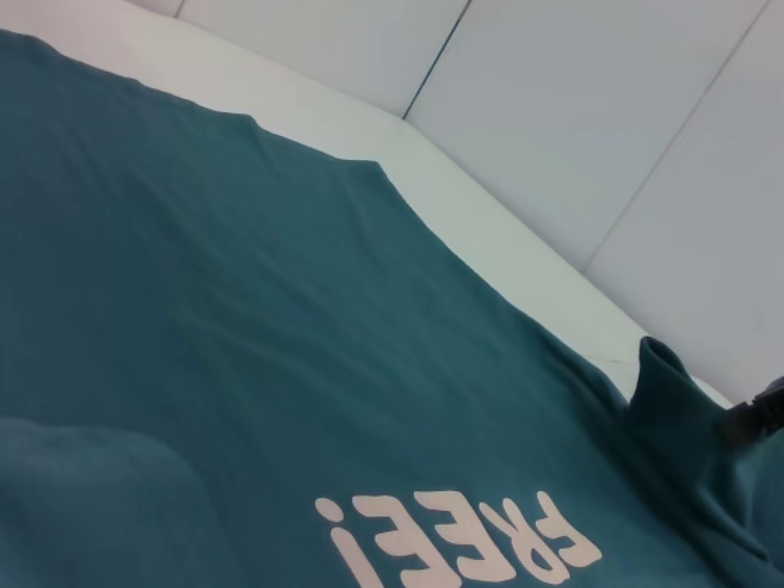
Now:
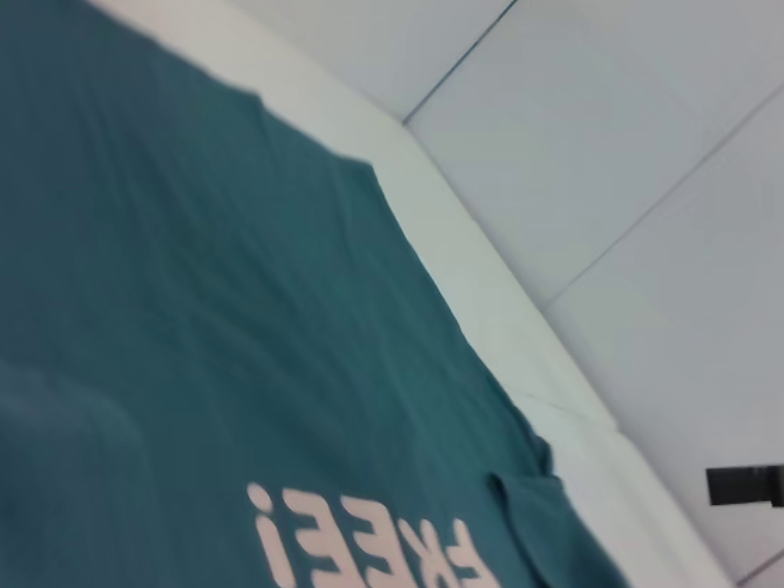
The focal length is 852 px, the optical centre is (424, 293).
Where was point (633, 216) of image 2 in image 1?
[653, 154]
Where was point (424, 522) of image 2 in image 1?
[506, 501]
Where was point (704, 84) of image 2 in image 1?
[696, 4]
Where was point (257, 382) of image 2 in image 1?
[303, 394]
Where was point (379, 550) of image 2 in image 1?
[465, 538]
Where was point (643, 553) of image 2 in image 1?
hidden
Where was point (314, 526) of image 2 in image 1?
[392, 527]
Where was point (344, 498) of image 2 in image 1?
[417, 494]
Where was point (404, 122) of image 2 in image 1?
[403, 116]
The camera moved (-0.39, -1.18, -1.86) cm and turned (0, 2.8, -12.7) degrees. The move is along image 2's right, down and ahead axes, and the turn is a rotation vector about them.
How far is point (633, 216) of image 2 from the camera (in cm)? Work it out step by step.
Same point in image 1: (653, 154)
Lens distortion: small
Without the rotation = (653, 154) rotated by (0, -2.8, 12.7) degrees = (634, 204)
Disparity in y = 204 − 216 = -12 px
Pixels from centre = 204 − 293 = -89 px
Depth = (focal length × move down − pixels from centre × move ahead) ÷ disparity = (852 × (-1.18) − (-89) × (-1.86)) ÷ (-12) = (-1005.36 − 165.54) ÷ (-12) = -1170.9 ÷ (-12) = 97.6 cm
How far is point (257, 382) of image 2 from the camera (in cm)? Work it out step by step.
Same point in image 1: (303, 394)
Lens distortion: small
Without the rotation = (303, 394) rotated by (0, -2.8, 12.7) degrees = (241, 361)
Disparity in y = 361 − 382 = -21 px
Pixels from centre = 361 − 293 = 68 px
Depth = (focal length × move down − pixels from centre × move ahead) ÷ disparity = (852 × (-1.18) − 68 × (-1.86)) ÷ (-21) = (-1005.36 − (-126.48)) ÷ (-21) = -878.88 ÷ (-21) = 41.9 cm
